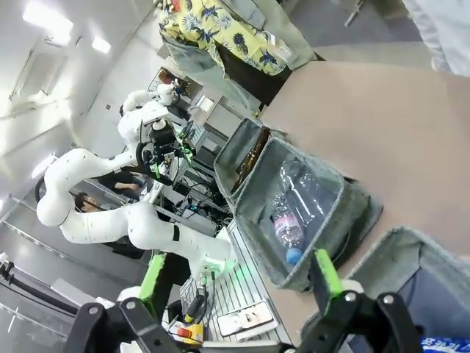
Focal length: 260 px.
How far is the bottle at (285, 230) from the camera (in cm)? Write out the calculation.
Actual span ~ 5.2 cm
Opposite edges: (275, 235), (298, 225)
Span in pixels = sqrt((298 - 275)**2 + (235 - 225)**2) = 25 px
Depth = focal length * actual span / span in pixels = 260 * 5.2 / 25 = 54.1 cm
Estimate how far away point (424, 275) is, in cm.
28.2
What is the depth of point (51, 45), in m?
2.31
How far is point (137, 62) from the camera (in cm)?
441.2
